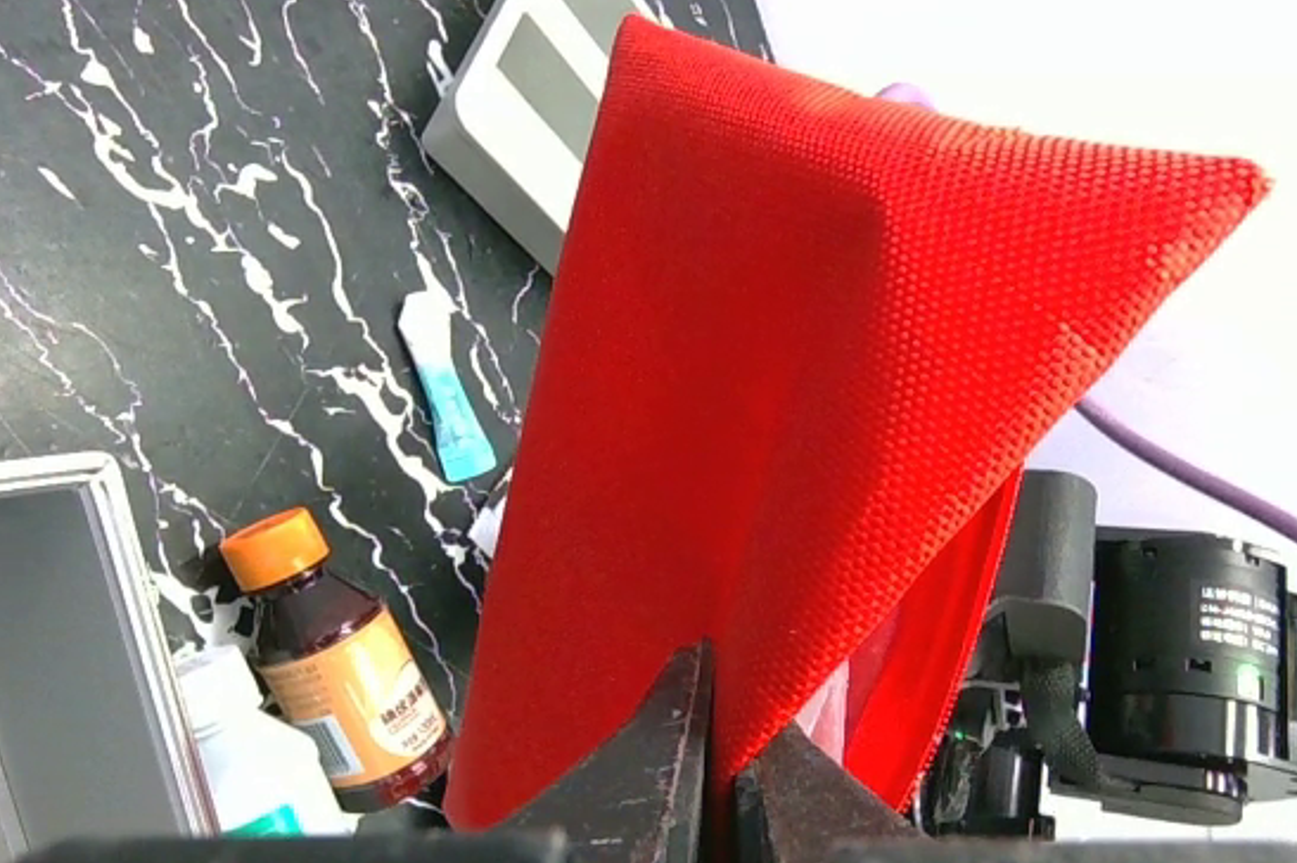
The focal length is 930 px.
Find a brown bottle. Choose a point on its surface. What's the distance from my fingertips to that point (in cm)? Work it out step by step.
Where the fingertips would meet: at (721, 672), depth ≈ 14.9 cm
Brown bottle: at (335, 660), depth ≈ 29.0 cm
Forward = object depth - fingertip depth = 29.0 - 14.9 = 14.1 cm
Right of the fingertips ≈ -12.2 cm
Down from the fingertips ≈ 1.4 cm
Total distance = sqrt(forward^2 + right^2 + down^2) = sqrt(14.1^2 + (-12.2)^2 + 1.4^2) = 18.7 cm
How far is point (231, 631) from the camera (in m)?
0.305
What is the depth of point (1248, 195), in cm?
8.5
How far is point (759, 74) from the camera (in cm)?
13.0
